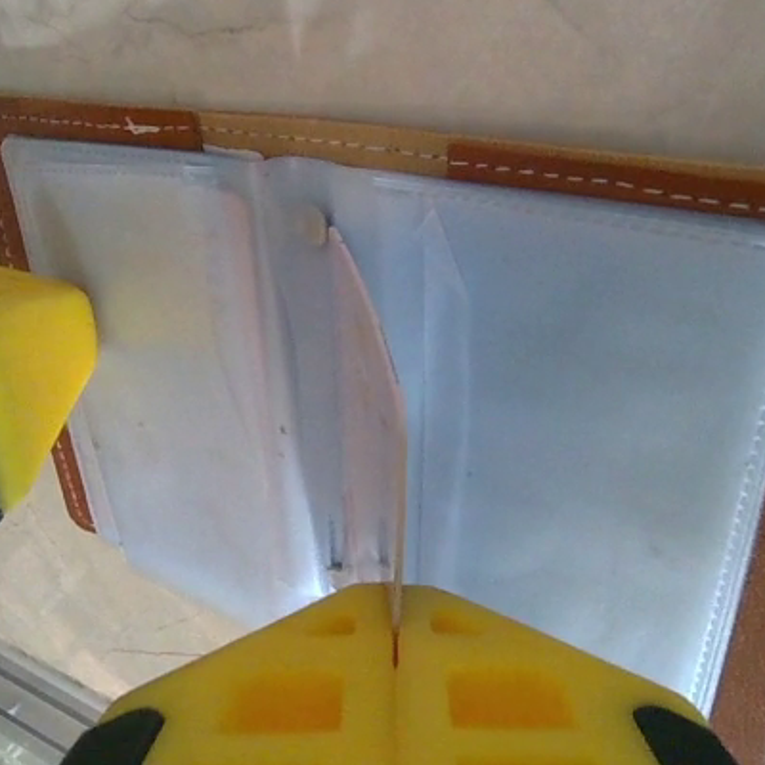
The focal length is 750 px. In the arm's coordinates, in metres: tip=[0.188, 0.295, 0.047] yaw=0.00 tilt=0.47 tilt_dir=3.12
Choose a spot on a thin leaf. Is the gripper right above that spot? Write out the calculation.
Thin leaf: at (377, 437)
Going straight down, the gripper lands at: (480, 496)
Error right in the picture ≈ -0.016 m
Error up in the picture ≈ 0.007 m
Picture right, in the arm's axes = (cos(yaw), sin(yaw)) = (cos(0.00), sin(0.00)) = (1.000, 0.000)
Picture up, in the arm's axes = (-sin(yaw), cos(yaw)) = (0.000, 1.000)
Move = error right × picture right + error up × picture up = -0.016 × (1.000, 0.000) + 0.007 × (0.000, 1.000) = (-0.016, 0.007) m
New position = tip + move = (0.188, 0.295) + (-0.016, 0.007) = (0.172, 0.302) m
Distance to move = √((-0.016)² + 0.007²) = 0.017 m
Lined up (within 0.02 m)? 0.017 < 0.02, so yes
